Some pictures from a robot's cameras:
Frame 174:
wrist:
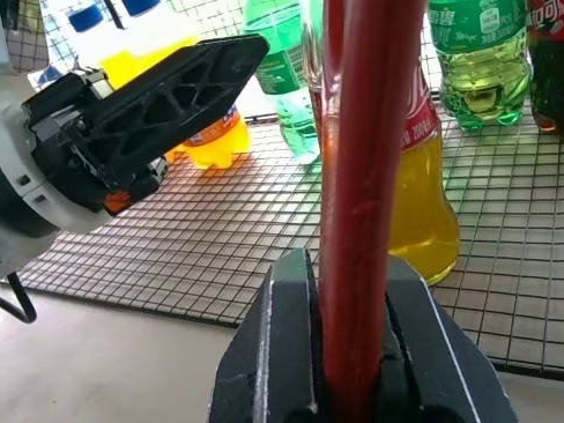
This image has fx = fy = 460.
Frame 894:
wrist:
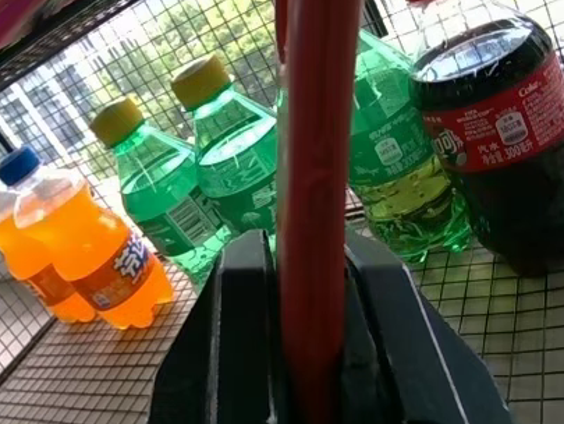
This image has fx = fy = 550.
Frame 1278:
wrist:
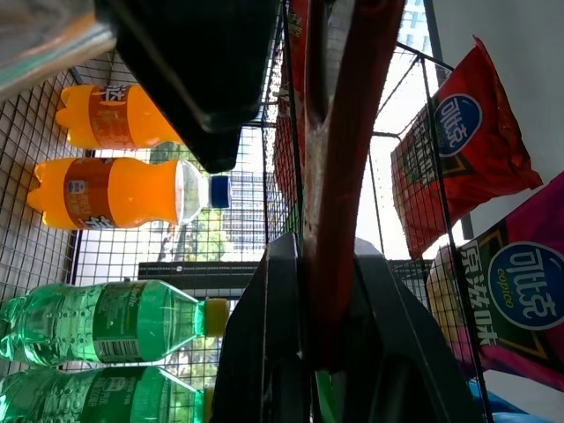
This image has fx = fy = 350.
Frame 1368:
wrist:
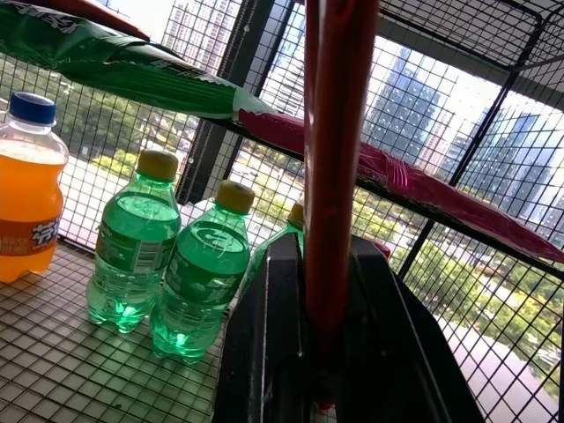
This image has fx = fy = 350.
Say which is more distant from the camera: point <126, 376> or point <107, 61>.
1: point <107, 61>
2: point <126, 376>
2
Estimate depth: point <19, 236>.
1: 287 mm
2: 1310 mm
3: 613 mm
1
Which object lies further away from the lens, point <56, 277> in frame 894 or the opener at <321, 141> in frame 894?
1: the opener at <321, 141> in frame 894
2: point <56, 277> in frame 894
2
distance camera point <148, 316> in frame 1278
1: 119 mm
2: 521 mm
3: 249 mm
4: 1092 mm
3
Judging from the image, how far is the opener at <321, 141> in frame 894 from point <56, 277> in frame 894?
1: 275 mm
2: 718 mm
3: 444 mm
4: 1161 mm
3
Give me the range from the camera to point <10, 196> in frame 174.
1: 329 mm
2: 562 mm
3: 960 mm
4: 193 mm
4
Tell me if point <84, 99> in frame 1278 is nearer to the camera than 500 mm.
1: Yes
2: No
1
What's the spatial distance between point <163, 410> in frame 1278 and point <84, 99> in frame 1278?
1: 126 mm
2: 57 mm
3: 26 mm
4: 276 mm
4
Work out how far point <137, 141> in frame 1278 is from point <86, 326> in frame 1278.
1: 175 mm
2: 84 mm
1
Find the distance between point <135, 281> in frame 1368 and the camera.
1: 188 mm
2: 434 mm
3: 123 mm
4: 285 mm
4
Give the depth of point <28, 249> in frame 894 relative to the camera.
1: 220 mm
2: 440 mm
2
